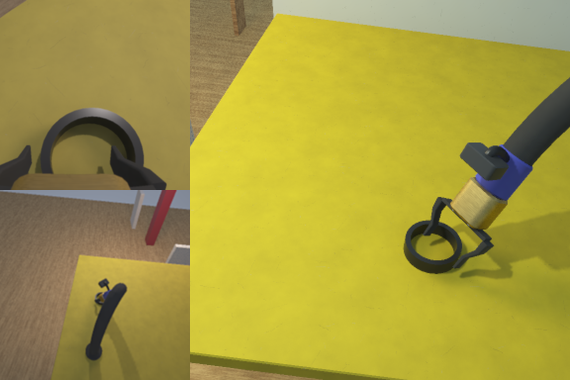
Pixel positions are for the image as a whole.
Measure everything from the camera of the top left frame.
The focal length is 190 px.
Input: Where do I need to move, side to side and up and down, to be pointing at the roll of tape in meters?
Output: 0.021 right; 0.026 up
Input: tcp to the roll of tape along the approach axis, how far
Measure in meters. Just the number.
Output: 0.025
